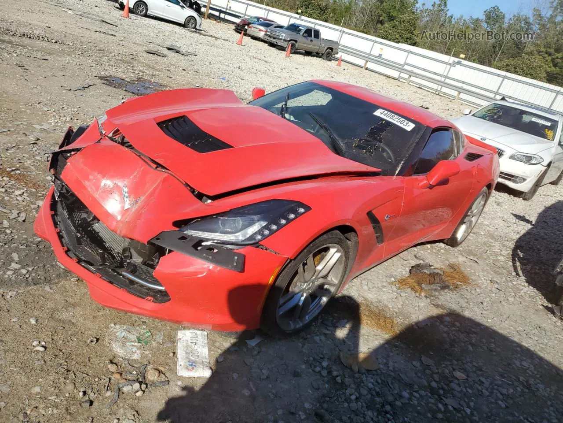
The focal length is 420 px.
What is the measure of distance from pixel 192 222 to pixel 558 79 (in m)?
38.4

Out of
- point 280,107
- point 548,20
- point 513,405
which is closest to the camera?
point 513,405

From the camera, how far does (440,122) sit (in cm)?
405

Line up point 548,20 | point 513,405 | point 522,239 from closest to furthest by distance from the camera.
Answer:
point 513,405 → point 522,239 → point 548,20

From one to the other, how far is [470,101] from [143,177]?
902 inches

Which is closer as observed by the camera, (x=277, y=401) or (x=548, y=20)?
(x=277, y=401)

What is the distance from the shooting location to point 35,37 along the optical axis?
31.2 ft

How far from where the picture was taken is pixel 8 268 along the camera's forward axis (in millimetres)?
2826

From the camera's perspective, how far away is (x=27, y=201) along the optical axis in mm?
3645

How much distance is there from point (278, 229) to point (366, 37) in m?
29.3

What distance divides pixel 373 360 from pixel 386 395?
0.91ft

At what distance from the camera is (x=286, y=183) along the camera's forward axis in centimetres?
268

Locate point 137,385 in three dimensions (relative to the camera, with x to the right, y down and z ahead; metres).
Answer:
(-0.77, 0.93, 2.25)

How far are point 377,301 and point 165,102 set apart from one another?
8.07 ft

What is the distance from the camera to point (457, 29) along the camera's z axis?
1801 inches

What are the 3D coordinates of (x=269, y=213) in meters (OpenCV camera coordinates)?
(-0.07, 0.01, 2.38)

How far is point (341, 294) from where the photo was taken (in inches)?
139

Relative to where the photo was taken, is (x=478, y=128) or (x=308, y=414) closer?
(x=308, y=414)

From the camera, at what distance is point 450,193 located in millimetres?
4031

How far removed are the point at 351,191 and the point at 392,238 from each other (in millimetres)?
819

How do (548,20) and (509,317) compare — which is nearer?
(509,317)

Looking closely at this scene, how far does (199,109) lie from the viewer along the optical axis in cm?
345

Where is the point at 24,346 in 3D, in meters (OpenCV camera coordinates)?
(-1.41, 0.73, 2.31)
